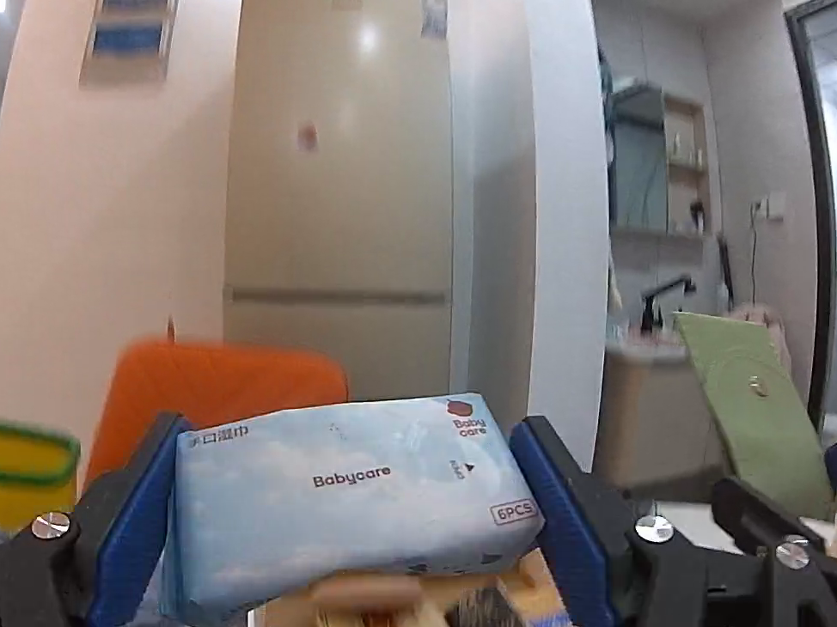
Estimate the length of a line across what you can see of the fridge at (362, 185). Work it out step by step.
True size ≈ 51.8 cm
Opposite edges: (229, 183), (452, 188)
Size in the image = √((452 - 229)² + (188 - 183)²) = 223 px
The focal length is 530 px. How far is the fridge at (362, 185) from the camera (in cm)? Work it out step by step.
Distance from the camera = focal length · true size / size in the image = 530 · 51.8 / 223 = 123.1 cm
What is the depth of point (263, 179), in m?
1.161
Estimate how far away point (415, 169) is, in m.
1.210
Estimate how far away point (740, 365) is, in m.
0.173
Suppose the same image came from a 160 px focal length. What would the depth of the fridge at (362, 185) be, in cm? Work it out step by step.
Distance from the camera = focal length · true size / size in the image = 160 · 51.8 / 223 = 37.2 cm
